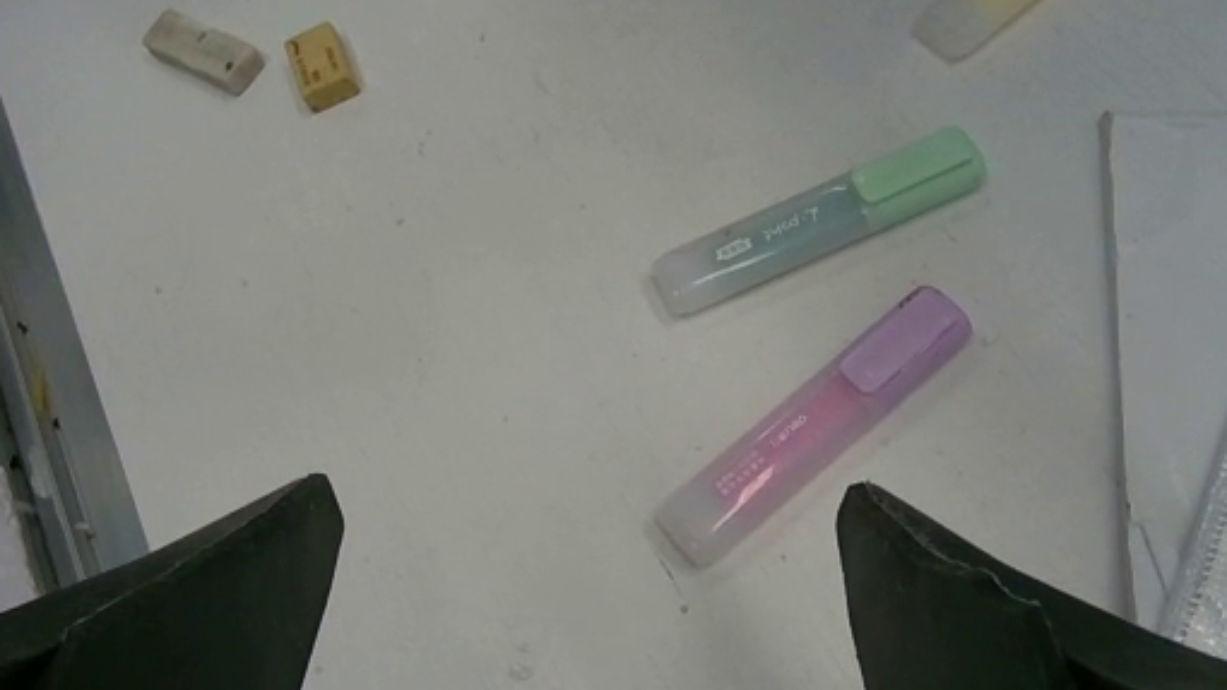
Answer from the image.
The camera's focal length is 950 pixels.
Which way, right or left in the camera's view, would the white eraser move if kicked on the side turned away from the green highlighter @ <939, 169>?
right
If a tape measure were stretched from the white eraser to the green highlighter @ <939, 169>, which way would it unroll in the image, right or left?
right
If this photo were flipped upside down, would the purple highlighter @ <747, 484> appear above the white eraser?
yes
